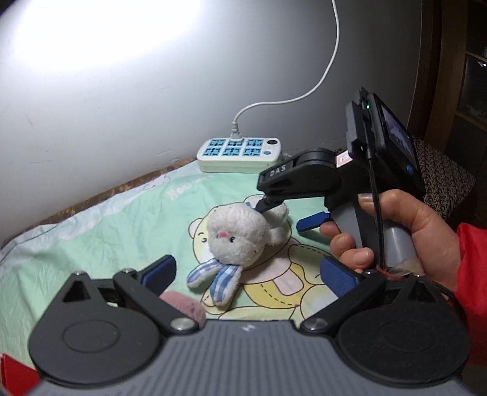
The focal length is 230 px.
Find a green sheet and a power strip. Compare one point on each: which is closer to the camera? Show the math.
Green sheet: pixel (100, 240), depth: about 32.2 cm
Power strip: pixel (240, 152), depth: about 44.5 cm
Comparison: 32.2 < 44.5
Closer to the camera: green sheet
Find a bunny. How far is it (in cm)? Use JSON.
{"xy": [240, 234], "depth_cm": 24.8}
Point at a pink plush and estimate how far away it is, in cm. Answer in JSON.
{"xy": [183, 304], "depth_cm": 18.8}
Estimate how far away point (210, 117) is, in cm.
49.0
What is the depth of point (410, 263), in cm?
11.3
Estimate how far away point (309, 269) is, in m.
0.277
